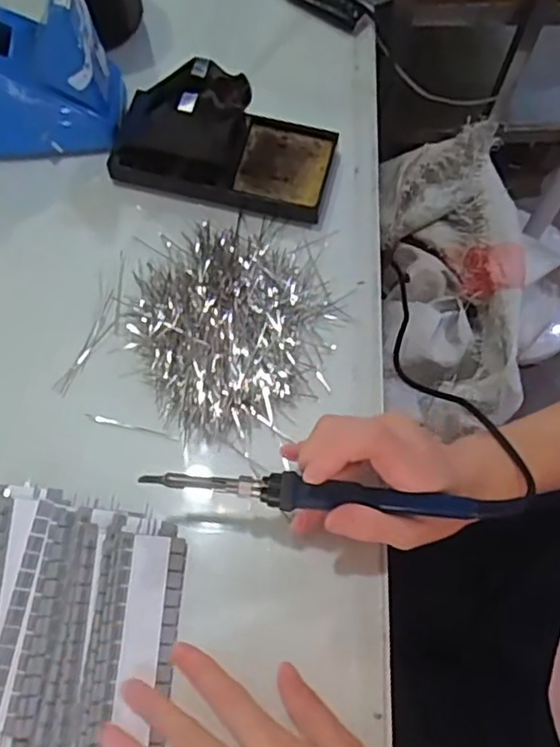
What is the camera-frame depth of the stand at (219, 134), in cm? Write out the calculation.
Edge pixels: (125, 113), (334, 161)
True size across the view ≈ 15.2 cm
Size in the image = √((334 - 125)² + (161 - 113)²) = 214 px
Focal length ≈ 640 px
Depth = focal length × true size / size in the image = 640 × 15.2 / 214 = 45.5 cm
